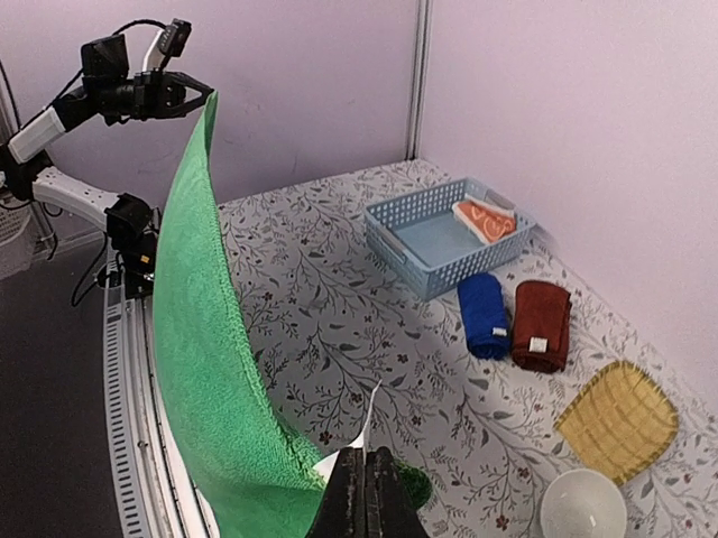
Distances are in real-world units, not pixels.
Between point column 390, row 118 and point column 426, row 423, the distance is 83 centimeters.
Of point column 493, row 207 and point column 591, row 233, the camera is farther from point column 493, row 207.
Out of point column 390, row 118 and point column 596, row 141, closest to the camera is point column 596, row 141.
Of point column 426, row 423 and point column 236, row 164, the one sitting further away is point column 236, row 164.
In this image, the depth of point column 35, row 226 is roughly 69 centimeters.
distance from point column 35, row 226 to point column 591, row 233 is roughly 124 centimeters
